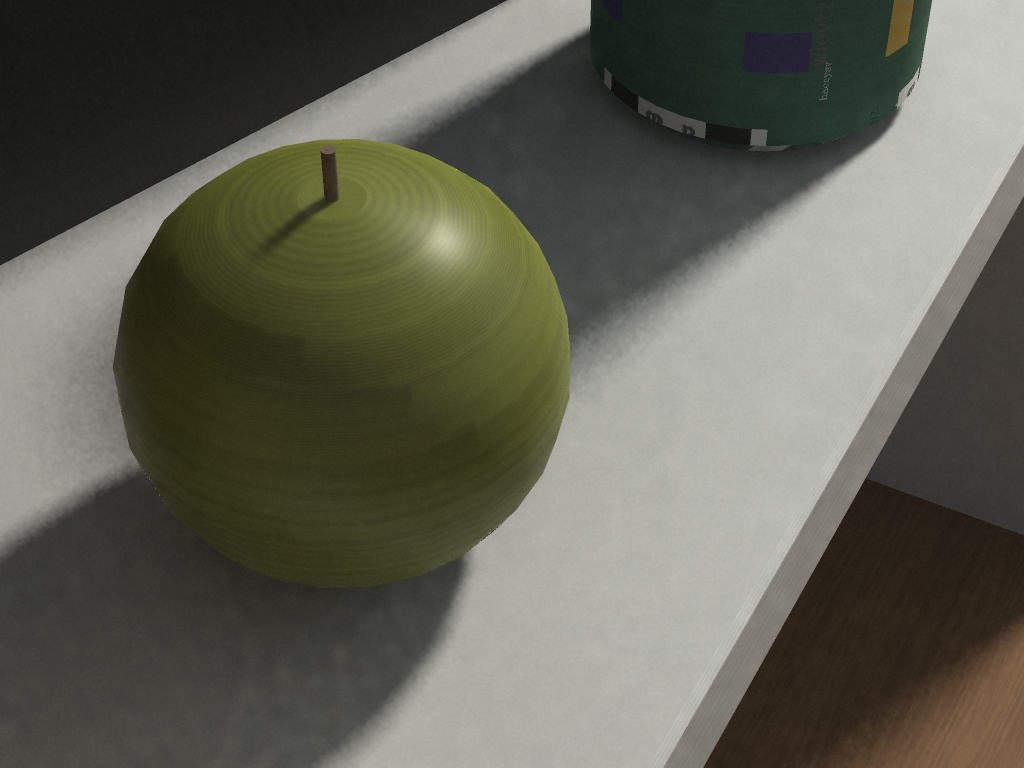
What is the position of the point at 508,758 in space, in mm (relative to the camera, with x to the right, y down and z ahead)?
(-1, 65, 349)

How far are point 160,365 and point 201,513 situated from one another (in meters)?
0.027

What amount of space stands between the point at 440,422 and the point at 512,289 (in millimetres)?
28

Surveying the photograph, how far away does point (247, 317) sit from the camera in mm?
329

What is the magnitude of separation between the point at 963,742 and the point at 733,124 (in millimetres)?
728

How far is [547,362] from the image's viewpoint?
34.8cm

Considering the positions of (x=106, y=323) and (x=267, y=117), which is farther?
(x=267, y=117)

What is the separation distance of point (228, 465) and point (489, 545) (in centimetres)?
6.9

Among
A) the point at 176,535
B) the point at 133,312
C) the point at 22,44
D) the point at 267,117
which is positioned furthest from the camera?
the point at 267,117

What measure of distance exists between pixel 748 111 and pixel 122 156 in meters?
0.143

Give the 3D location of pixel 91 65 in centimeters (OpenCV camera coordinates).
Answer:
(-9.1, -6.9, 43.5)

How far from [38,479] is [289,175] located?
9.3cm

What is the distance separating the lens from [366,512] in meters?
0.335

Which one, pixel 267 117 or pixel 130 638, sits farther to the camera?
pixel 267 117

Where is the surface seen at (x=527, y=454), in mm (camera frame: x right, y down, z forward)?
(3, 12, 349)

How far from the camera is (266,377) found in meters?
0.327

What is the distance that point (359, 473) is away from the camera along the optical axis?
0.331 m

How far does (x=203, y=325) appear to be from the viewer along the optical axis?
0.332m

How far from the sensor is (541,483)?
0.397 metres

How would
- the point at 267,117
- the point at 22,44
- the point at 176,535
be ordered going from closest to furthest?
the point at 176,535, the point at 22,44, the point at 267,117

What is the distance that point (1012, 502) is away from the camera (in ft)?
3.988

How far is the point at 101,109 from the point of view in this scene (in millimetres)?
444
